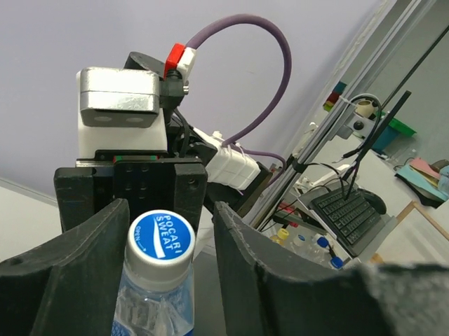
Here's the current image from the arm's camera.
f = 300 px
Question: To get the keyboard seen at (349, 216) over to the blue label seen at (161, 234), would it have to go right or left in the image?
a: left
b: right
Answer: a

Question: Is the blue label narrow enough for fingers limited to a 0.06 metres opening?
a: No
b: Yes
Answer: b

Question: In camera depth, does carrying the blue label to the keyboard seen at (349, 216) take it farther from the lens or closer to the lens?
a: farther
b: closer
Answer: a

